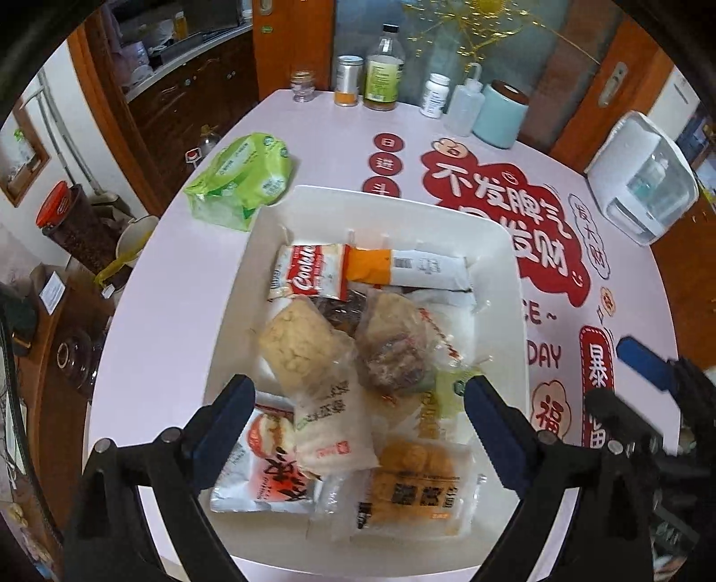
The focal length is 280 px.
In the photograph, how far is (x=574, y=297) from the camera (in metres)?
0.332

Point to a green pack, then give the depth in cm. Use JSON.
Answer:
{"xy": [240, 184], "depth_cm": 30.2}

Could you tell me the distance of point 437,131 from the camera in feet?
1.512

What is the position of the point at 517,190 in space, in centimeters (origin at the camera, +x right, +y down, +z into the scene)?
(29.7, -20.9, 41.5)

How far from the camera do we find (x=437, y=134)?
454mm

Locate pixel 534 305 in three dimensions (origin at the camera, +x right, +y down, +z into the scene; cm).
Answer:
(24.2, 0.4, 31.7)

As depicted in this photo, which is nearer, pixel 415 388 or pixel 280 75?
pixel 415 388

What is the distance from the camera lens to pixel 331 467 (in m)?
0.171

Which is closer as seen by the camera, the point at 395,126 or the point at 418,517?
the point at 418,517

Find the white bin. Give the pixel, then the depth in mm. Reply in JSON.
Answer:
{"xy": [515, 285], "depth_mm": 222}

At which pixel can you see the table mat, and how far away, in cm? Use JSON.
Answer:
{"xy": [497, 202], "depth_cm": 39.0}

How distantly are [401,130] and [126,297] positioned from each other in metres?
0.532

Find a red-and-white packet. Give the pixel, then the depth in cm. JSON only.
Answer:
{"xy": [313, 272], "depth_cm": 27.4}

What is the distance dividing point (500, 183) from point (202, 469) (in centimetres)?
53.6

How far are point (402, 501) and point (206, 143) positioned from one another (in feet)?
5.182

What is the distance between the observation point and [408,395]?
22.5 centimetres

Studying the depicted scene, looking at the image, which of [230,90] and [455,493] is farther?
[230,90]

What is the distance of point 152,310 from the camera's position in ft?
0.869

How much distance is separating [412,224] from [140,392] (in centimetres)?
35.1

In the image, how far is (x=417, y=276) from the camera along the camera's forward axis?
274 mm

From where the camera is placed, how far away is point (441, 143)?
0.441m
